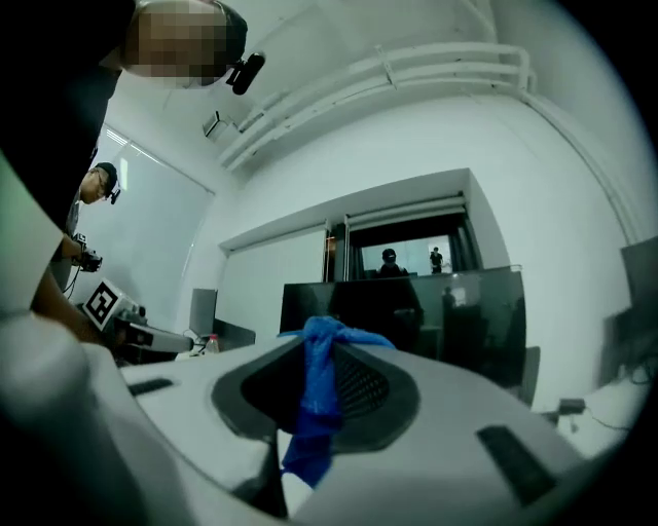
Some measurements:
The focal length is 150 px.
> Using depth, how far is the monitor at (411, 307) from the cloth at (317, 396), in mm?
278
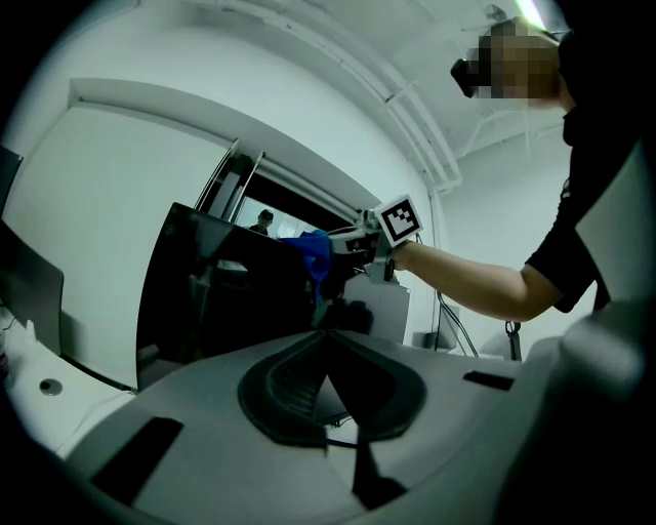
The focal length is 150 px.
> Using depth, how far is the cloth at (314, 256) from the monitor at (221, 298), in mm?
153
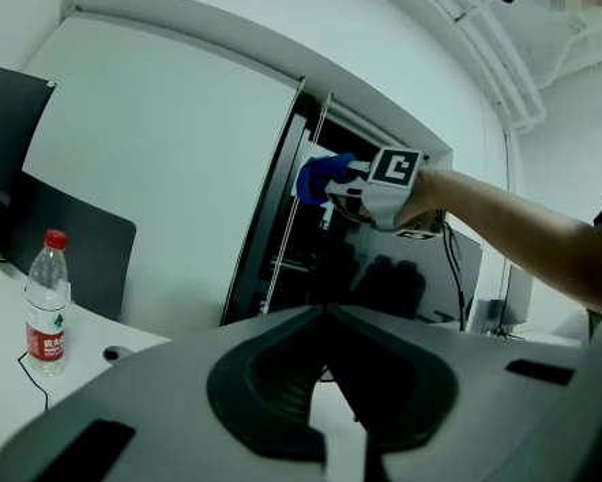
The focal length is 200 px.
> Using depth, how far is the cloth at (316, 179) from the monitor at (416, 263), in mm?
317
